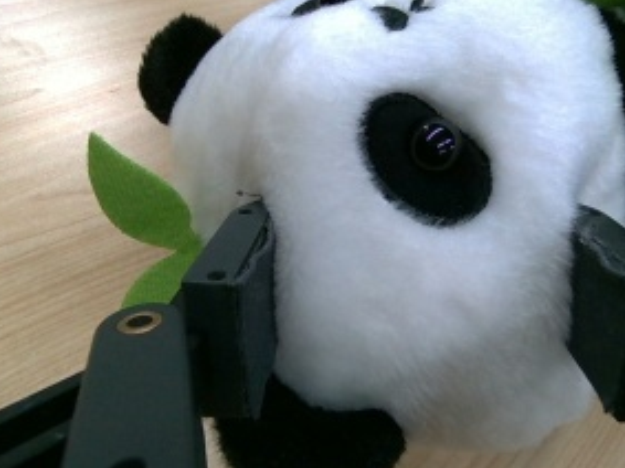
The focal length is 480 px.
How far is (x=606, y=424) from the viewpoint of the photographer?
15.3 cm

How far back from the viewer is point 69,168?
0.189 meters

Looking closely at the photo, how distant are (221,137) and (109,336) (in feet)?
0.163

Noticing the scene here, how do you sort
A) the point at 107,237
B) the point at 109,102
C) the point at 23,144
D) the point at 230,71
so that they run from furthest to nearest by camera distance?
the point at 109,102, the point at 23,144, the point at 107,237, the point at 230,71

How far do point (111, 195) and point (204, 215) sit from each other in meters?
0.029

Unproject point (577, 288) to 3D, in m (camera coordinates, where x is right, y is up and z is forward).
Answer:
(0.044, -0.009, 0.075)

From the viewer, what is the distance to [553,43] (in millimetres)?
77

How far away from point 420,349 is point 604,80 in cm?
5.7

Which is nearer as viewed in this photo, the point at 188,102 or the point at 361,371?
the point at 361,371

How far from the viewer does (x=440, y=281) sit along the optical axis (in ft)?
0.247

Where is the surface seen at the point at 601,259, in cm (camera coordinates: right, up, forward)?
(4.4, -0.4, 6.8)

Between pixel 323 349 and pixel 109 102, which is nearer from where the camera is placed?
pixel 323 349

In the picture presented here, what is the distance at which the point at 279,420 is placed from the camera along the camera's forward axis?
84 mm

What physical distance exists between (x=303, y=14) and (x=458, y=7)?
0.096 ft

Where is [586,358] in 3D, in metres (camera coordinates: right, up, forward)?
(0.044, -0.020, 0.073)

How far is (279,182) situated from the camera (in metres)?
0.085

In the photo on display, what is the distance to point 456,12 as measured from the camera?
0.256 feet

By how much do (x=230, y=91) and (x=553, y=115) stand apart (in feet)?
0.199

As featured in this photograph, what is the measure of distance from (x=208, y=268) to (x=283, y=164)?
0.023 meters

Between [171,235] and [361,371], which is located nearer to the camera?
[361,371]

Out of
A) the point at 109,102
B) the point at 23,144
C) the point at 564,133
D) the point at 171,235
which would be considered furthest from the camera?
the point at 109,102

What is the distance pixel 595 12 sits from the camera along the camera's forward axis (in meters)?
0.084

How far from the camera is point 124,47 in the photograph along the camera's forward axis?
9.39 inches
